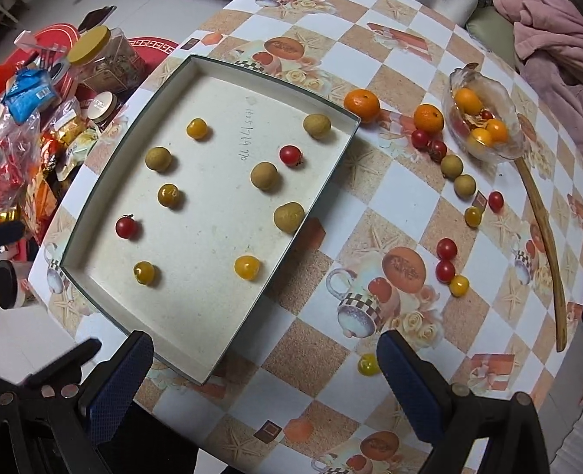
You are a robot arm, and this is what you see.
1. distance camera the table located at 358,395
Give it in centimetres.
23.3 cm.
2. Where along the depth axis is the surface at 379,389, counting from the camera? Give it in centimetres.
23.4 cm.
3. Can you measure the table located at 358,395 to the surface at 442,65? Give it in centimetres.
44.1 cm.
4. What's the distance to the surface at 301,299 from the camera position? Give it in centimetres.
24.6 cm.
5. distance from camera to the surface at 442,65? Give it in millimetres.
283 mm.
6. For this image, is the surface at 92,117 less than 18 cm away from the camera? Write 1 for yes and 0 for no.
0
